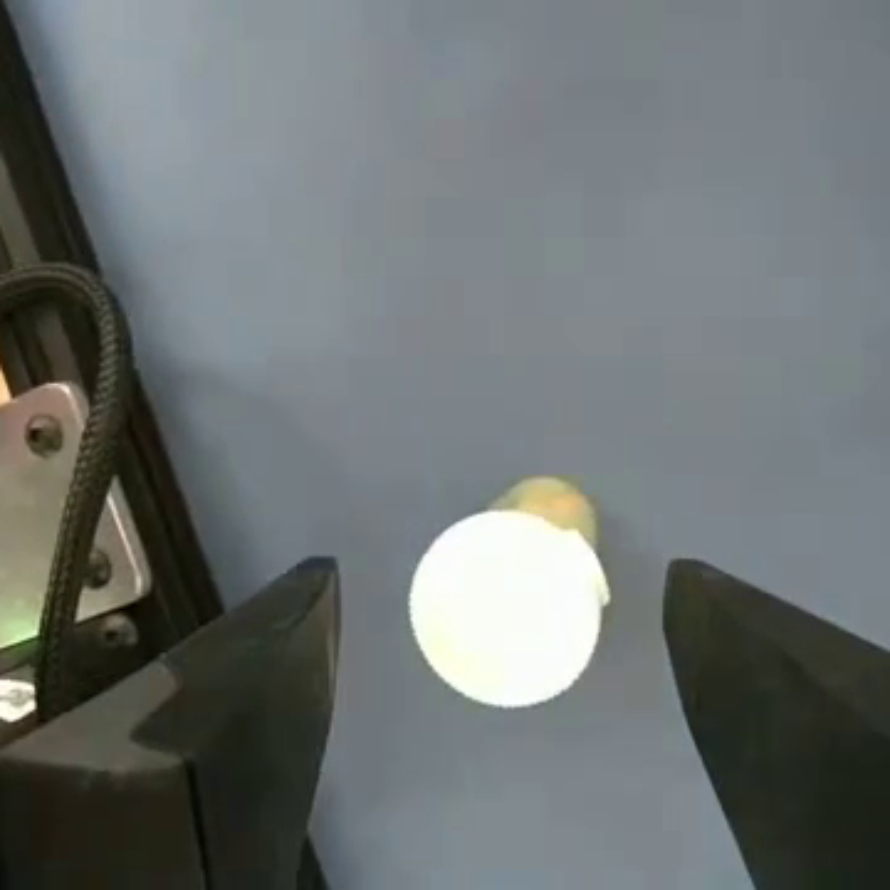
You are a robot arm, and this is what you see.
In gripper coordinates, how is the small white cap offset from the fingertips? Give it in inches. Estimate: 0.1 in to the right, 0.2 in down and 0.3 in forward.
